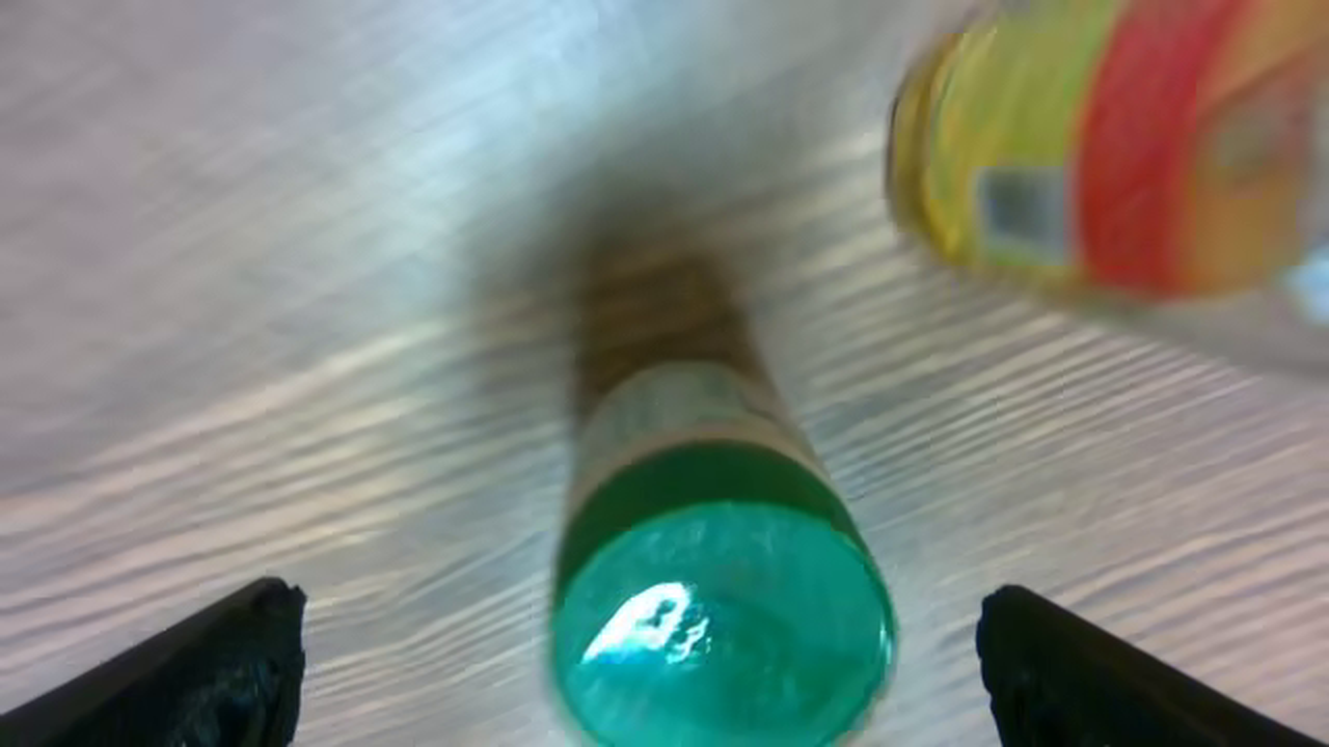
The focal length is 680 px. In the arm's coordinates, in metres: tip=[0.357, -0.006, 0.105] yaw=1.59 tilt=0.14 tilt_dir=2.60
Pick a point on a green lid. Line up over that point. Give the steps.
Green lid: pixel (717, 604)
Where the gripper would land: (648, 534)
Gap right in the image ≈ 0.013 m
Gap up in the image ≈ -0.013 m
Image right, in the arm's axes = (cos(yaw), sin(yaw)) = (cos(1.59), sin(1.59)) = (-0.019, 1.000)
Image up, in the arm's axes = (-sin(yaw), cos(yaw)) = (-1.000, -0.019)
Move = gap right × image right + gap up × image up = 0.013 × (-0.019, 1.000) + (-0.013) × (-1.000, -0.019) = (0.013, 0.013) m
Target = tip + move = (0.357, -0.006) + (0.013, 0.013) = (0.370, 0.007) m
Length of the move = √(0.013² + 0.013²) = 0.018 m
Lined up to begin with (within 0.02 m)? 0.018 < 0.02, so yes
